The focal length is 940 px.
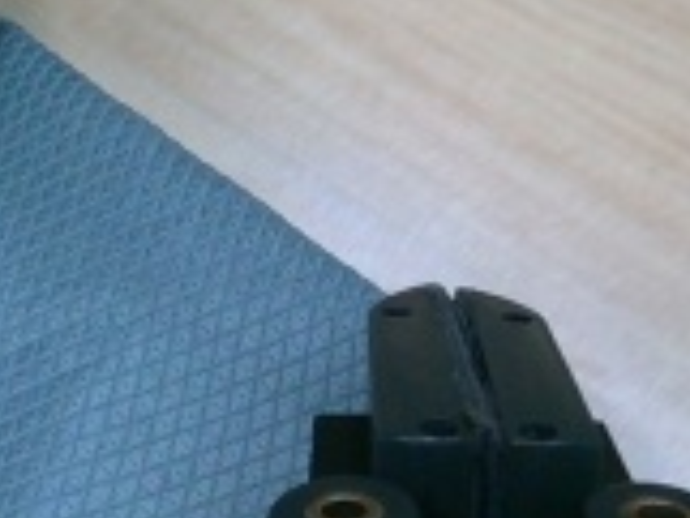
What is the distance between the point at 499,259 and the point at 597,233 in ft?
0.050

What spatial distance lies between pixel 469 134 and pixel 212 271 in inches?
1.91

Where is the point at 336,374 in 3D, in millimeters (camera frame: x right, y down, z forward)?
(-1, 14, 108)

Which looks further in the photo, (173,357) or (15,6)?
(15,6)

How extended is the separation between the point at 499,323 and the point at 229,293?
1.49 inches

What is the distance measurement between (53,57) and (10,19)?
0.016m

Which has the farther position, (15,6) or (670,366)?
(15,6)

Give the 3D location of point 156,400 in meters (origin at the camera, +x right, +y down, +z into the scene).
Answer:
(-0.022, 0.017, 0.108)

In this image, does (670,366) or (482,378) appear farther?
(670,366)

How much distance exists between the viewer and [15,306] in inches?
4.77

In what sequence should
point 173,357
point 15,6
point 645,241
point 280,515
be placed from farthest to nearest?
point 15,6 > point 645,241 > point 173,357 > point 280,515

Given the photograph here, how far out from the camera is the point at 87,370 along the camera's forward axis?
4.38 inches

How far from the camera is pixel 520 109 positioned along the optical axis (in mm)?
148

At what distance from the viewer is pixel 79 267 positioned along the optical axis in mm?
134

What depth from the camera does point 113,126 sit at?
0.480ft

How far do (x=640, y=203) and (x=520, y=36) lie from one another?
37 mm

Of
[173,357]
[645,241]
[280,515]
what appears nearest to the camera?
[280,515]

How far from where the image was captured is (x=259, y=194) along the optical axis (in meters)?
0.142

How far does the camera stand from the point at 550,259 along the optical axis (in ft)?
0.440

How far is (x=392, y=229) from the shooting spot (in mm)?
138

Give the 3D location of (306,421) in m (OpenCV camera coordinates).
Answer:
(-0.004, 0.018, 0.104)

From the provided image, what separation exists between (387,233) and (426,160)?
0.014 m

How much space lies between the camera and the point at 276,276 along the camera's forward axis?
120 millimetres
